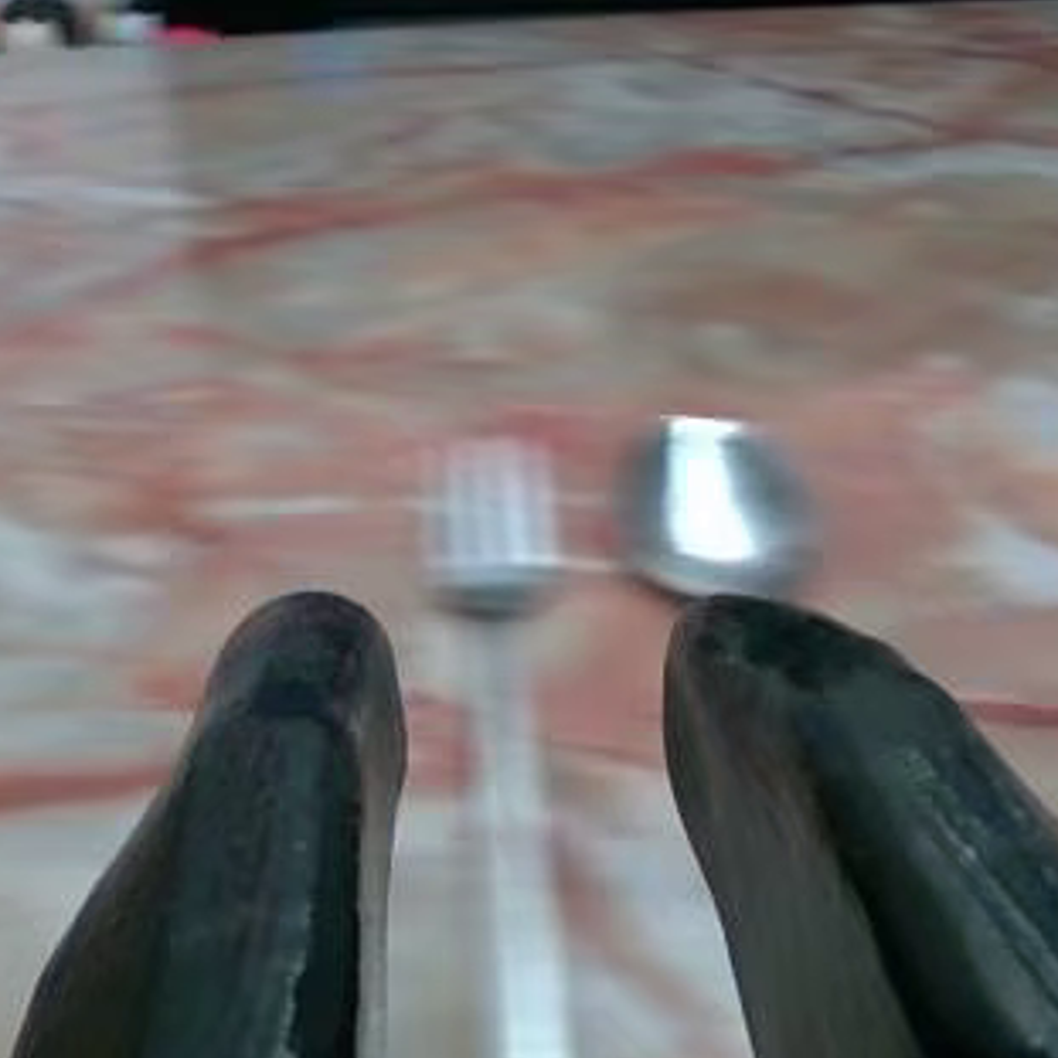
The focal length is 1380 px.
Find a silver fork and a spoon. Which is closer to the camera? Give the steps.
Silver fork: at (498, 777), depth ≈ 23.0 cm
Spoon: at (716, 498), depth ≈ 28.2 cm
Comparison: 23.0 < 28.2
Answer: silver fork
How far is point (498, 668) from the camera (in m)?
0.259
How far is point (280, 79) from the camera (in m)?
0.807
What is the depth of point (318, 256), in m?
0.474
